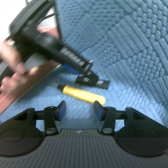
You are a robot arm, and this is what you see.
Guess how far the spot at (10, 103) is from the lens.

204 mm.

What's the depth to the spot at (108, 16)?

132 mm.

In the actual world, the spot at (149, 135) is how far from the spot at (108, 16)?

175 mm.

Checking: how far is the black lighter at (102, 83) from my camera right now?

197 mm.

